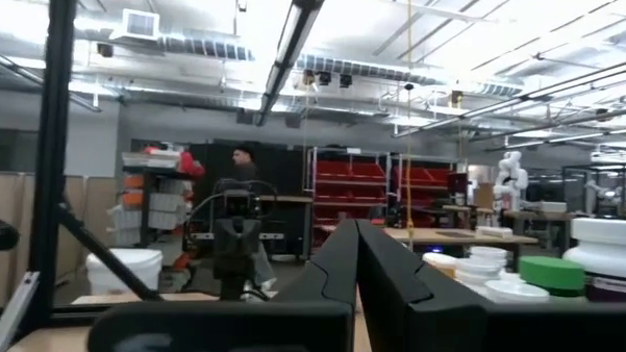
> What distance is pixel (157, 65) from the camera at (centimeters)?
It's roughly 451.4 cm from the lens.
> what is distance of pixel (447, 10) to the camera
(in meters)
3.212 m or so.
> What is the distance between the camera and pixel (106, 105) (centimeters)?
Roughly 481.1 cm.
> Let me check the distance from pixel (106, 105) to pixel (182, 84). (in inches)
Just about 44.4 in.
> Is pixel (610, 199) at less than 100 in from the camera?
nope
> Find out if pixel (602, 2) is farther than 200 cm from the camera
yep
